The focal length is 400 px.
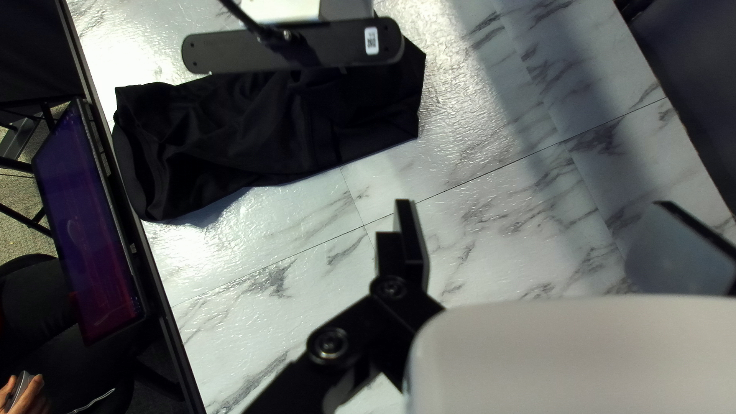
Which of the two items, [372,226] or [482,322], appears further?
[372,226]

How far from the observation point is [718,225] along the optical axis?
1.770ft

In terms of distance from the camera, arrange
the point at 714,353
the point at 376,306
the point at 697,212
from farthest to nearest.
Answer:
the point at 697,212 > the point at 376,306 > the point at 714,353

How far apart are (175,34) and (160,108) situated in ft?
0.47

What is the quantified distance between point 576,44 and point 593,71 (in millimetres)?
46

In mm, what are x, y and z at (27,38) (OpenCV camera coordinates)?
(-552, -286, 676)

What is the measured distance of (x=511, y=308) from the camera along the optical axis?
79 millimetres

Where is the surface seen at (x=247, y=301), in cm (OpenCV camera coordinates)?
(-15.6, 13.2, 58.0)

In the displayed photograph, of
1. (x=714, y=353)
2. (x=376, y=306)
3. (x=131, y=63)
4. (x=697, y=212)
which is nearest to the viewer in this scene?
(x=714, y=353)

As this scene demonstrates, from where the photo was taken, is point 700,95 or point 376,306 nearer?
point 376,306

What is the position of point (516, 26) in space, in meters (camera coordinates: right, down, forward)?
(0.236, -0.270, 0.595)

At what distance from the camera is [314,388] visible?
8.8 centimetres

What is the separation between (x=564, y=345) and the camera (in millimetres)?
71

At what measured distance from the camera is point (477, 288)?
1.827 feet

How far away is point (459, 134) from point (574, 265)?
0.781 ft

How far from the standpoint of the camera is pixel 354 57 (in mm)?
300

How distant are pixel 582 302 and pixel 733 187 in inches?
26.08

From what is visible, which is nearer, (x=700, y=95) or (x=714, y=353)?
(x=714, y=353)

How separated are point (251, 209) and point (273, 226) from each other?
0.135 feet

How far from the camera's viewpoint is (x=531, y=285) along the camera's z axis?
1.809 feet

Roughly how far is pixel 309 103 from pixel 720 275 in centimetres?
50.3

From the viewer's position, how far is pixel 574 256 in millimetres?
551

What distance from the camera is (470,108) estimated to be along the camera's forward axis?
1.925 ft
